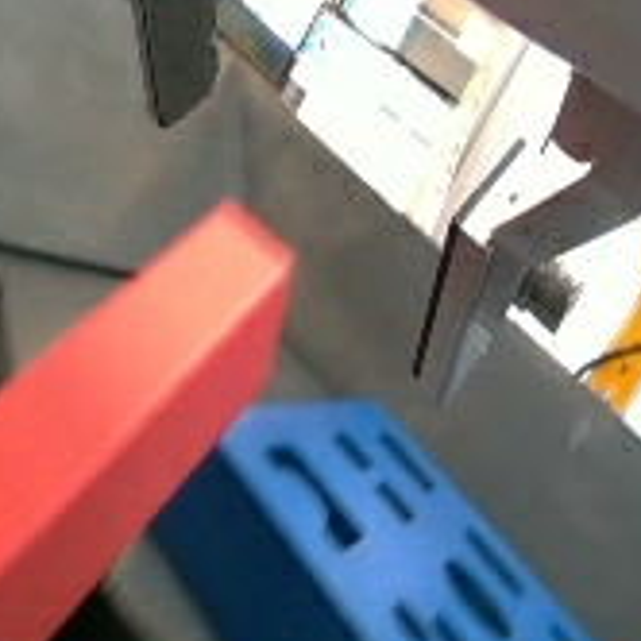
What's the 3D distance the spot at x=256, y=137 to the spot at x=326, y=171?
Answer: 0.085 metres
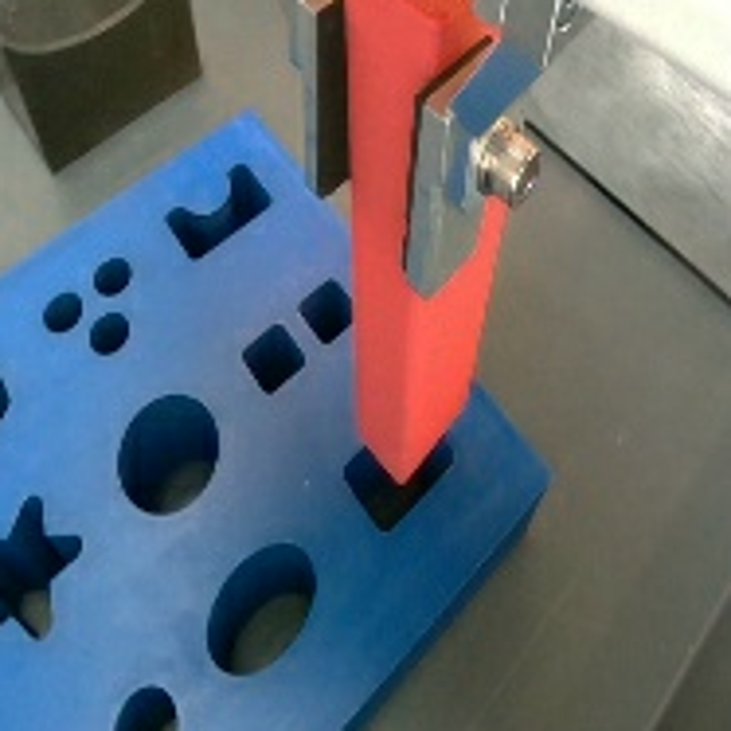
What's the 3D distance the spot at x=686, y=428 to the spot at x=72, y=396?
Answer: 0.308 metres
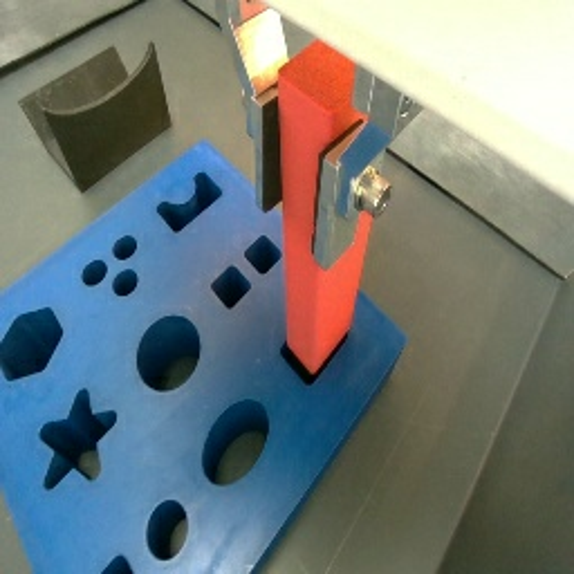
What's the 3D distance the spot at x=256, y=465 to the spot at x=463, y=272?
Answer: 0.239 metres
